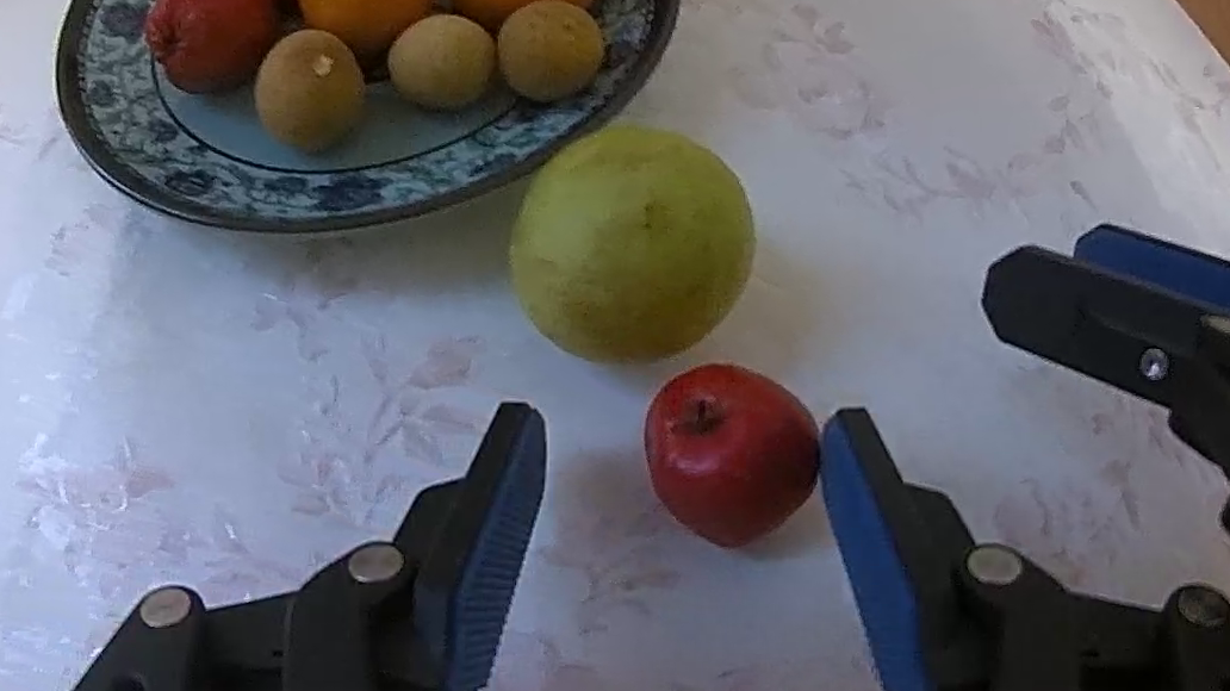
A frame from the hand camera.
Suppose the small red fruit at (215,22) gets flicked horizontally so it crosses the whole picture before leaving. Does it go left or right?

right

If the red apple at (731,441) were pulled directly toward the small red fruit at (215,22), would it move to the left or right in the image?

left

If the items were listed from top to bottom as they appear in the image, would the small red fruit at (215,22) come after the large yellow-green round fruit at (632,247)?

no

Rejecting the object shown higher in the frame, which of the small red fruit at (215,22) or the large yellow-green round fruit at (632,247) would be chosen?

the large yellow-green round fruit

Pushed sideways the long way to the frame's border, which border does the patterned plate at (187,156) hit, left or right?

right

